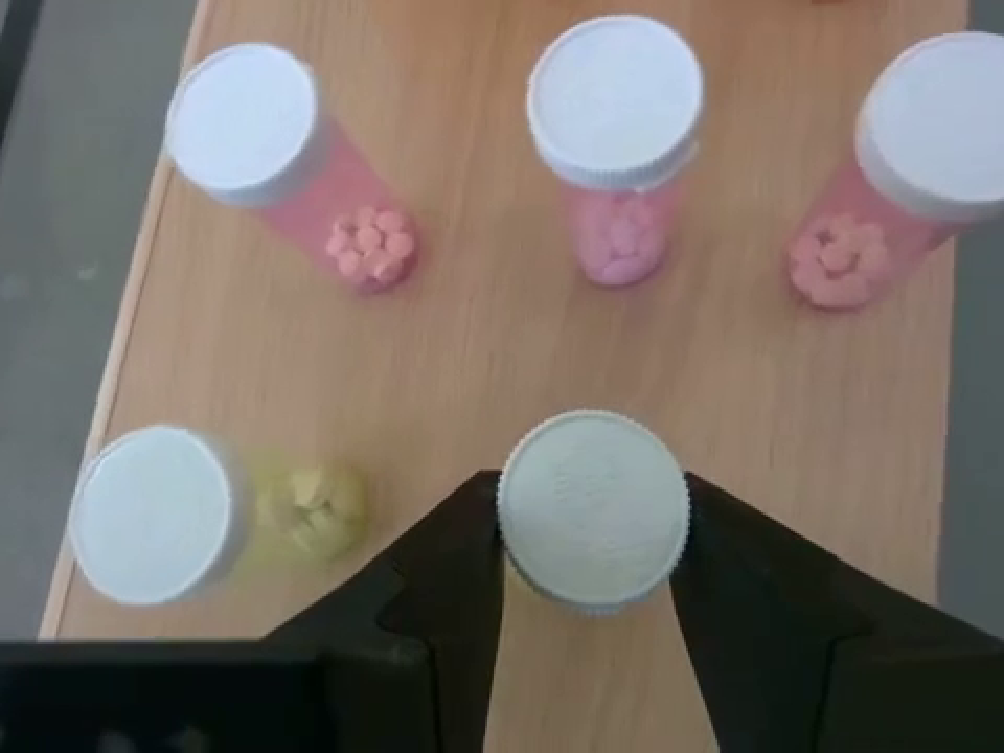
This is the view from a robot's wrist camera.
To close the gap between the yellow bottle located at (157, 513) and the held bottle located at (595, 509) by moving only the held bottle located at (595, 509), which way should the arm slide it in the image, left or right?
=> Left
If I'm looking into the lens and want the yellow bottle located at (157, 513) moved next to the held bottle located at (595, 509), do I move it to my left or right?
=> Left
